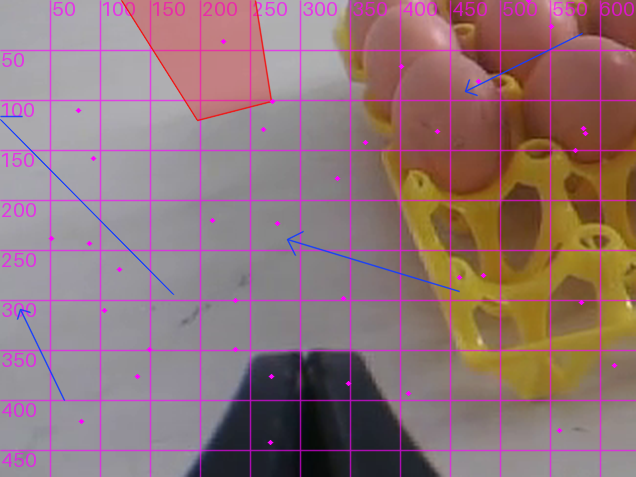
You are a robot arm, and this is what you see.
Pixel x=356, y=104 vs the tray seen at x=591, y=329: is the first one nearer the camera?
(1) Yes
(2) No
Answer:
(2)
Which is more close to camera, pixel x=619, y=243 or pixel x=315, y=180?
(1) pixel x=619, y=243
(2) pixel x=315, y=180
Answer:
(1)
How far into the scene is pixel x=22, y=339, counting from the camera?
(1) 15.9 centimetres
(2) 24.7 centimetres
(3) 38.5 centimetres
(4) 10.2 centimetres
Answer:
(3)
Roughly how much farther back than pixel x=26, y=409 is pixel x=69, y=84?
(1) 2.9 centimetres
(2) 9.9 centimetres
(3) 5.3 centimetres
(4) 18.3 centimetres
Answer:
(4)
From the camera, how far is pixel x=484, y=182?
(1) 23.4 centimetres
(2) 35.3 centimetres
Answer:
(2)
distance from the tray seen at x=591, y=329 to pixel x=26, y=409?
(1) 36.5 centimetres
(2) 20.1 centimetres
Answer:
(2)
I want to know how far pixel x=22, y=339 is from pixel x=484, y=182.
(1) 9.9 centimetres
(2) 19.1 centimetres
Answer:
(2)
